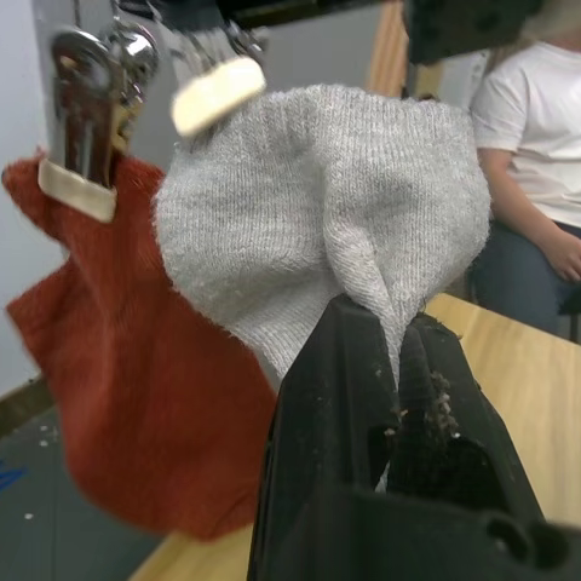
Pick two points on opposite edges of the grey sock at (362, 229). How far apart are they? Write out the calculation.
Actual span ≈ 7.2 cm
Endpoints: (158, 236), (487, 225)
Apparent span = √((487 − 158)² + (236 − 225)²) = 329 px
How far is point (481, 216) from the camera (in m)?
0.101
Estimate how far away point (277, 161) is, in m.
0.101
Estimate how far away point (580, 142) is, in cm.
99.9
